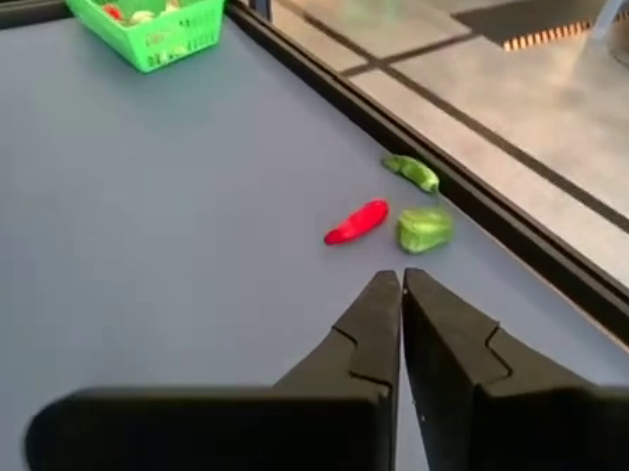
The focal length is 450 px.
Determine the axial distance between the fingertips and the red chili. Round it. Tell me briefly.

Looks like 19 cm.

